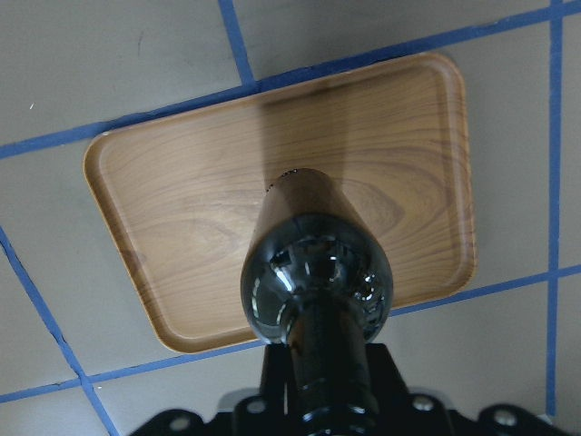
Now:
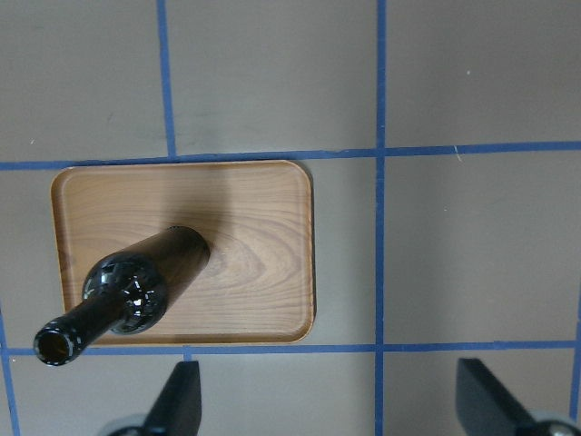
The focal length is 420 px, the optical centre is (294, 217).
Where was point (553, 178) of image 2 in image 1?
out of view
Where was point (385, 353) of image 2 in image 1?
[560, 280]
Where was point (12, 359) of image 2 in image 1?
[97, 387]
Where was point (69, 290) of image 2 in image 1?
[148, 295]
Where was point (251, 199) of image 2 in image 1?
[374, 122]
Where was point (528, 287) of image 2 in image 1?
out of view
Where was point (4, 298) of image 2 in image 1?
[63, 323]
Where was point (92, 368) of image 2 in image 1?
[199, 375]
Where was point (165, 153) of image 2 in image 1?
[237, 81]
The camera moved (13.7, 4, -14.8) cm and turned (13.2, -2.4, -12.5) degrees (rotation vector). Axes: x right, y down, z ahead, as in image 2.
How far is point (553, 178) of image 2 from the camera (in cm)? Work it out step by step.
Match in image 1: out of view, so can't triangulate
Estimated depth ~ 47.7 cm
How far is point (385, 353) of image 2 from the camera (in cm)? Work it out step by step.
Match in image 1: (560, 280)
Lens distortion: small
Without the rotation = (560, 280) rotated by (-13.2, 2.4, 12.5) degrees = (575, 454)
Parallax in x = 575 - 385 = 190 px
Pixels from centre = 575 - 294 = 281 px
Depth = (focal length * move right - pixels from centre * move ahead) / parallax = (420 * 13.7 - 281 * (-14.8)) / 190 = (5754 - (-4158.8)) / 190 = 9912.8 / 190 = 52.2 cm
